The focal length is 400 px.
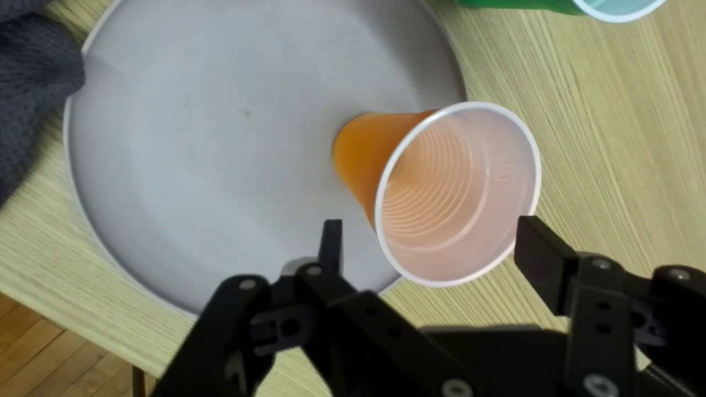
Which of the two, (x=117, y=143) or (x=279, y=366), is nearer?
(x=117, y=143)

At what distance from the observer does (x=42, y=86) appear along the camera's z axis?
0.662 feet

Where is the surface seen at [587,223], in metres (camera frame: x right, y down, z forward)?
(0.226, 0.024, 0.396)

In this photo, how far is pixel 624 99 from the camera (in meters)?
0.357

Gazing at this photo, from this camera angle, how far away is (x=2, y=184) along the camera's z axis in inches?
8.77

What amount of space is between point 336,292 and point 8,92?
0.202m

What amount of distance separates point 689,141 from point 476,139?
12.80 inches

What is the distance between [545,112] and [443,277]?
0.689 feet

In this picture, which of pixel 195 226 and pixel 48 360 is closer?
pixel 195 226

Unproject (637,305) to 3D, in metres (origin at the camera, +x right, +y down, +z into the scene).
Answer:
(0.079, 0.030, 0.113)

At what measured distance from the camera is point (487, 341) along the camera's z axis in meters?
0.093

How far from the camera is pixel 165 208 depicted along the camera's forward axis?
10.50 inches

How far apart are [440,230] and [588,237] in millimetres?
245

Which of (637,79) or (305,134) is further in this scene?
(637,79)

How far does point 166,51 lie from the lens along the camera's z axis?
23.6cm

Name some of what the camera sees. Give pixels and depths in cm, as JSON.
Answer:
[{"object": "cup", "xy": [457, 192], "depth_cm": 24.4}]

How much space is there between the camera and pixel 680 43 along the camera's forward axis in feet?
1.168

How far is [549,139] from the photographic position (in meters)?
0.347
